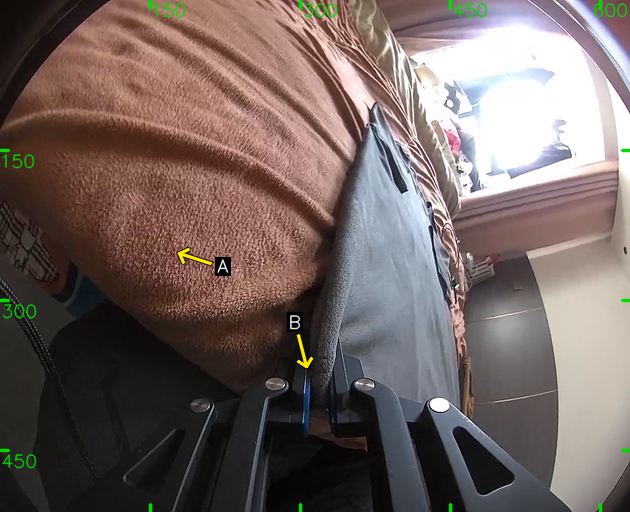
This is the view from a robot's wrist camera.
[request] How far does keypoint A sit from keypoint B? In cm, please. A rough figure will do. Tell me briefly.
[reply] Roughly 7 cm in a straight line.
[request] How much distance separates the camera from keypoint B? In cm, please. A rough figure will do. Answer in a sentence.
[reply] I'd estimate 9 cm.
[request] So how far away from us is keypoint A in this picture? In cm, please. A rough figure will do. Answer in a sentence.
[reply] The camera is 8 cm from keypoint A.
